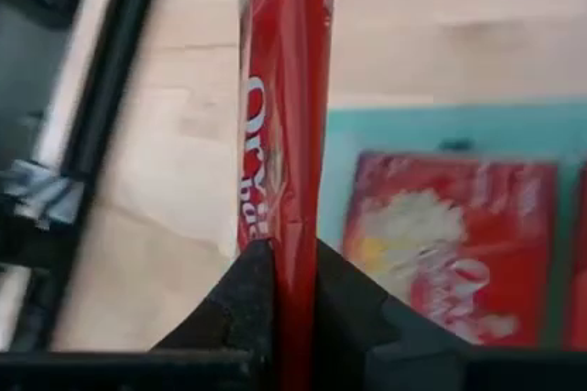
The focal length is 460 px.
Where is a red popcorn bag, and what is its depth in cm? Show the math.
Position in the image: (448, 235)
Opposite edges: (345, 241), (549, 256)
Span in pixels = √((549 − 345)² + (256 − 241)²) = 205 px
Actual span ≈ 9.7 cm
Depth = focal length × actual span ÷ span in pixels = 460 × 9.7 ÷ 205 = 21.8 cm
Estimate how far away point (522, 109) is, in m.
0.229
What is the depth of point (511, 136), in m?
0.219
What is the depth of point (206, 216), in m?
0.395
